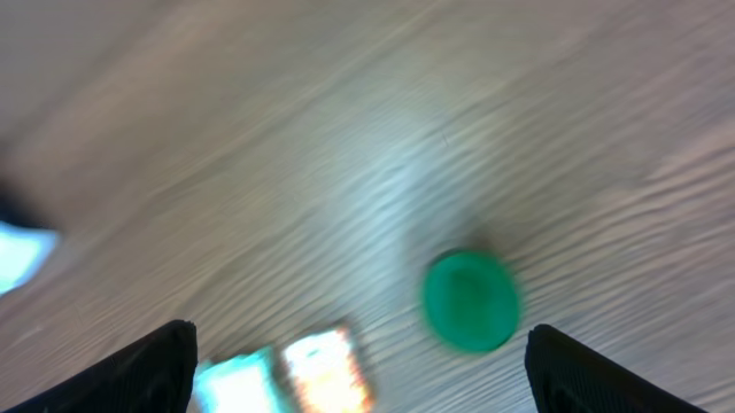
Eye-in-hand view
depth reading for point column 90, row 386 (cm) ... 6.2
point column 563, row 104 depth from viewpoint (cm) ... 30.0
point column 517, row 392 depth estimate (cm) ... 30.6
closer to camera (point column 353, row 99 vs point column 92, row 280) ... point column 353, row 99
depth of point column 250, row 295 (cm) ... 35.6
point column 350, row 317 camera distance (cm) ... 33.6
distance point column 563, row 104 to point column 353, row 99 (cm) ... 17.5
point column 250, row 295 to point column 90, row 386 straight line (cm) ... 30.6
